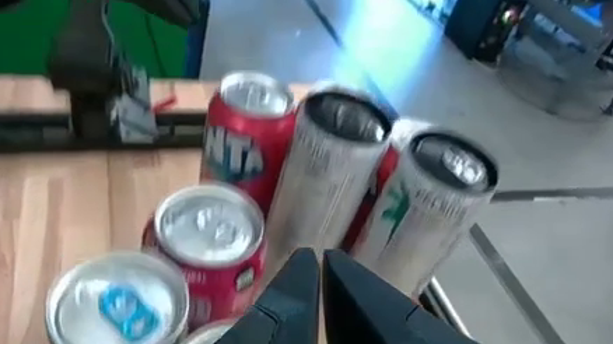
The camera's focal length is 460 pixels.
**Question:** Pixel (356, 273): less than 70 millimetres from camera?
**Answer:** no

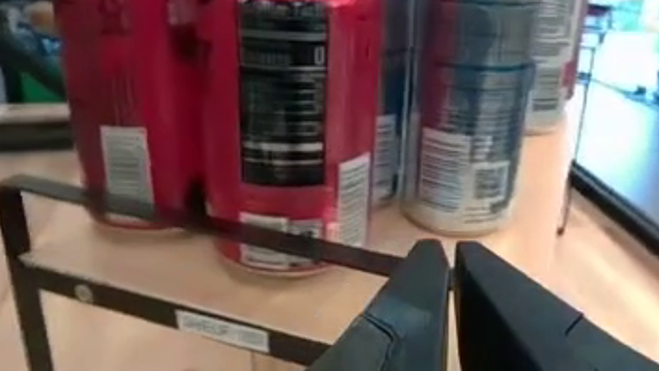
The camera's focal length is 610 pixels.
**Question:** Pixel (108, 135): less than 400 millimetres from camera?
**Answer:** yes

